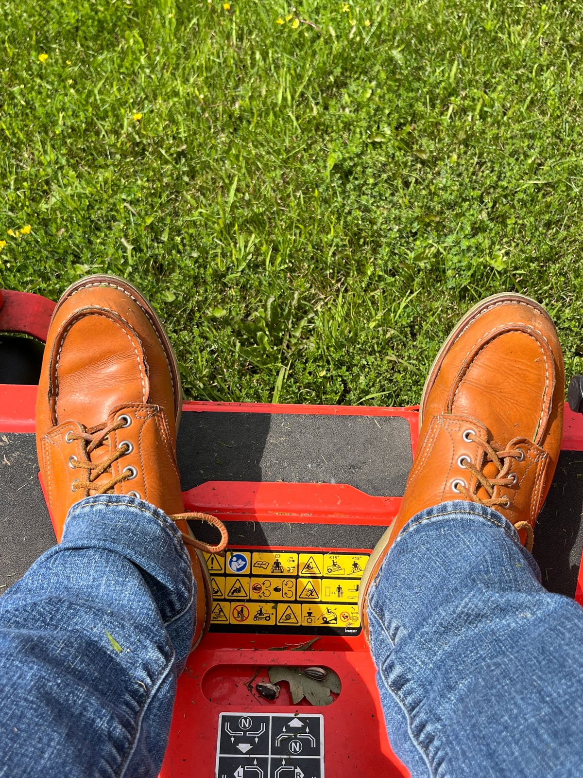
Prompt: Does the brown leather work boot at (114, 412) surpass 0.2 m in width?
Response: No

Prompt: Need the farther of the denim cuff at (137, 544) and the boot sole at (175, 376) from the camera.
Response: boot sole

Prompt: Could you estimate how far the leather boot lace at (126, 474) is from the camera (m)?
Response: 0.666

